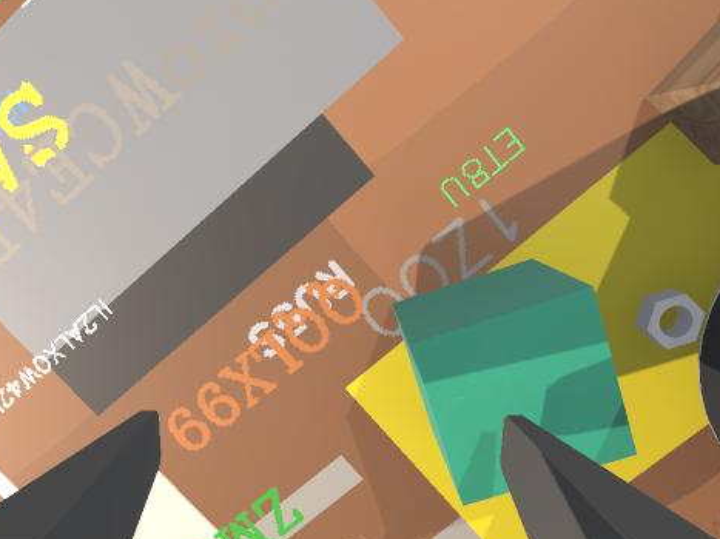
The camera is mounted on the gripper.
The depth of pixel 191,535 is 17.5 centimeters.
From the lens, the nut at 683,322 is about 16.9 centimeters away.
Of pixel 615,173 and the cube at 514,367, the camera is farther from pixel 615,173.
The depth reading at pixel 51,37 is 15.2 centimeters.
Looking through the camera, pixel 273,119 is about 15.8 centimeters away.
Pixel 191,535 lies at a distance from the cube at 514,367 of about 10.5 centimeters.
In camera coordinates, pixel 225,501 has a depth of 17.4 centimeters.
